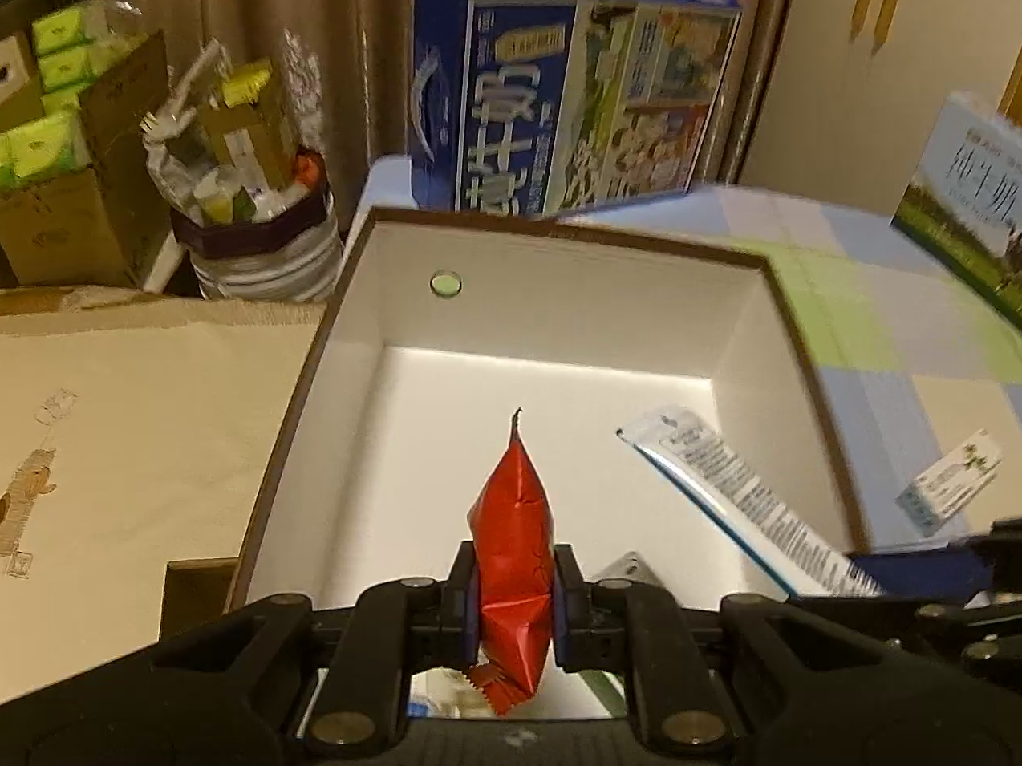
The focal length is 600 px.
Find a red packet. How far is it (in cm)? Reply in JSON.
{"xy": [509, 519], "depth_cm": 13.8}
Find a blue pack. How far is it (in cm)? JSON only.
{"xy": [558, 91], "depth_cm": 42.4}
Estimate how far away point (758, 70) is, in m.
1.20
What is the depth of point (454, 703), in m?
0.23
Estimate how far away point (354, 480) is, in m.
0.34
